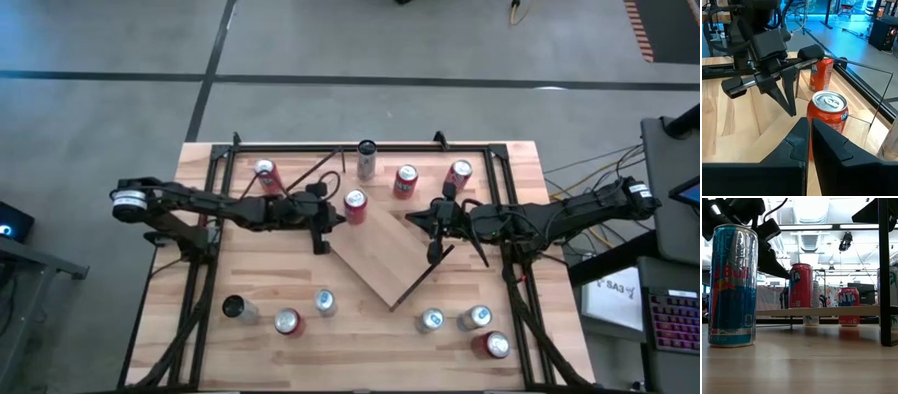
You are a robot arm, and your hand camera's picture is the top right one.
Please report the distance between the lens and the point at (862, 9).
Approx. 508cm.
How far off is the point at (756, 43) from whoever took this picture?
Approx. 25cm.
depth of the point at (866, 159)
Approx. 6cm.
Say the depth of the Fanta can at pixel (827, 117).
Approx. 25cm.
